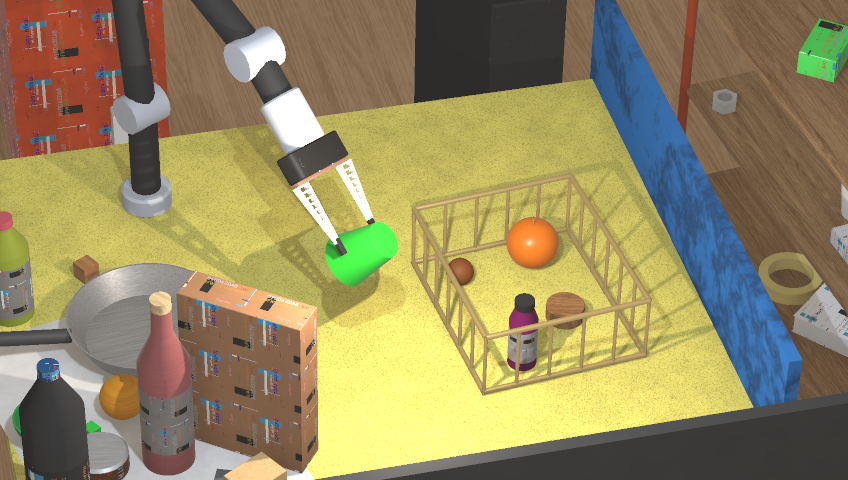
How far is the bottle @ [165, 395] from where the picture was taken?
3.98 m
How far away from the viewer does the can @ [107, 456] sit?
4.06 m
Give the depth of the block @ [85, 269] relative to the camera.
4.39 m
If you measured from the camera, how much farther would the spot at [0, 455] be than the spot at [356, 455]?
1.14 m
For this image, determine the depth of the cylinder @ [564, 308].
4.34 m
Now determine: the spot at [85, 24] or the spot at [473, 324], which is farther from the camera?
The spot at [85, 24]
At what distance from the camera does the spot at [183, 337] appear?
4.02 m
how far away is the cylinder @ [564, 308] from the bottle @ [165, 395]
0.68 m
